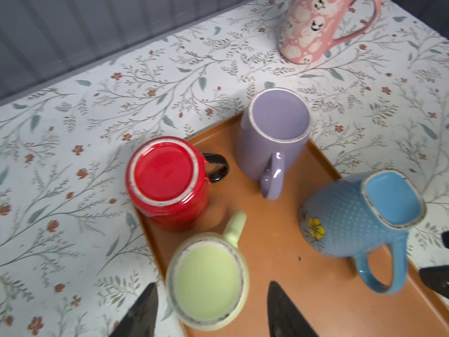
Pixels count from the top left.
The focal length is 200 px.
In Hebrew reading order, which of the purple mug at column 275, row 123 or the red mug at column 168, row 180 would be read last?
The red mug
To help a person at the camera spot the blue mug at column 360, row 214, should I tell them it's left or right of the red mug at column 168, row 180?
Right
Should a planner that only sees the left half of the picture be able to grasp the orange tray at column 366, row 324?
No
If a person has spotted the pale green mug at column 206, row 277, is looking rightward in the picture the right advice for finding the purple mug at column 275, row 123?
Yes
Measuring x from the photo's centre, increasing to the left, is the blue mug at column 360, row 214's horizontal error negative or positive?
Negative
